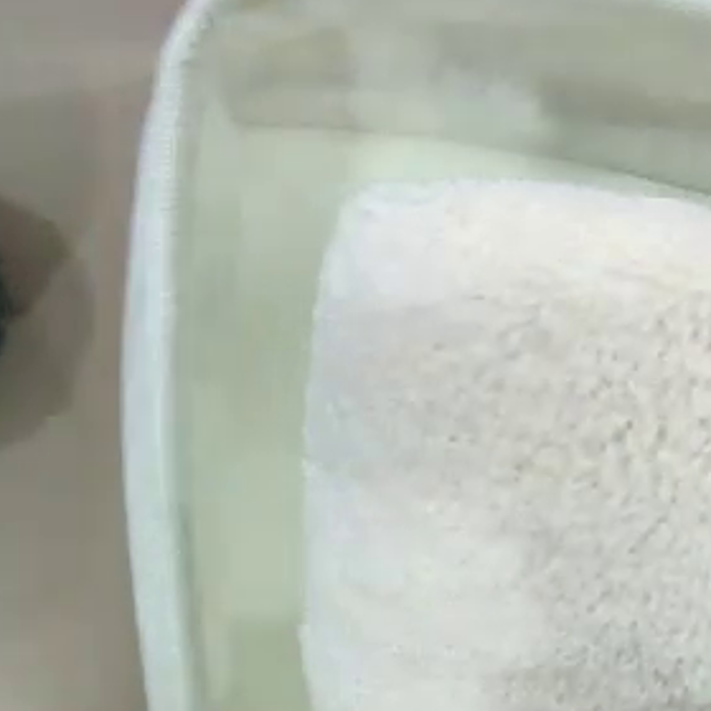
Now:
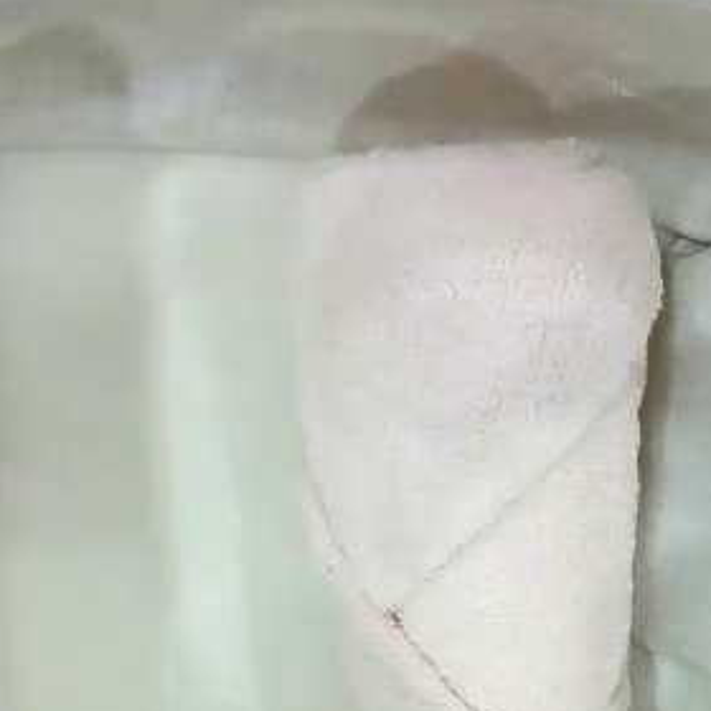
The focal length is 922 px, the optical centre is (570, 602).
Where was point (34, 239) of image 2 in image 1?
[271, 197]
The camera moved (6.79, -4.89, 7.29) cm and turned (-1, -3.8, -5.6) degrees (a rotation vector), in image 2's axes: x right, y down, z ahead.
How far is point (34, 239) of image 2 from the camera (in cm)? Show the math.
Match in image 1: (271, 197)
Lens distortion: too large to triangulate
Estimated depth: about 18.6 cm
